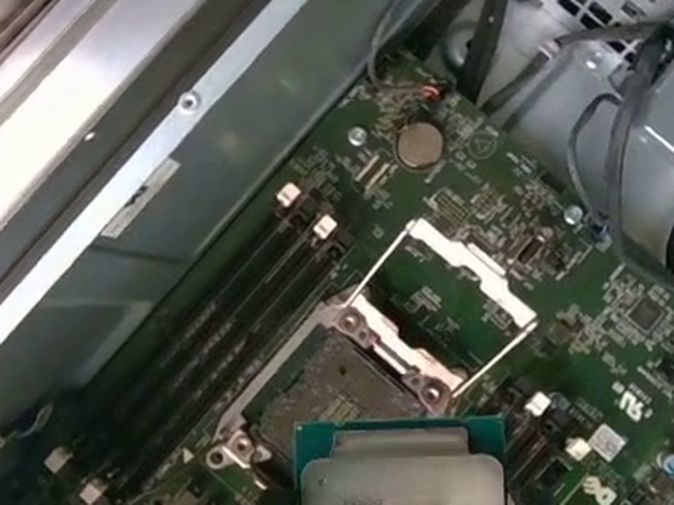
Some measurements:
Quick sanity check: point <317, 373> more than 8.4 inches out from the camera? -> Yes
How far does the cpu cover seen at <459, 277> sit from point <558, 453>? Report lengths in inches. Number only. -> 3.3
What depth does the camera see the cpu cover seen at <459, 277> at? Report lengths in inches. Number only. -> 12.7
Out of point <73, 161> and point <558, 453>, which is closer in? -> point <73, 161>
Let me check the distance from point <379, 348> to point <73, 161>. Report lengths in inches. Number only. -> 6.7
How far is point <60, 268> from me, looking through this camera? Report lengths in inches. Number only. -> 7.2
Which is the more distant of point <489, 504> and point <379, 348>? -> point <379, 348>
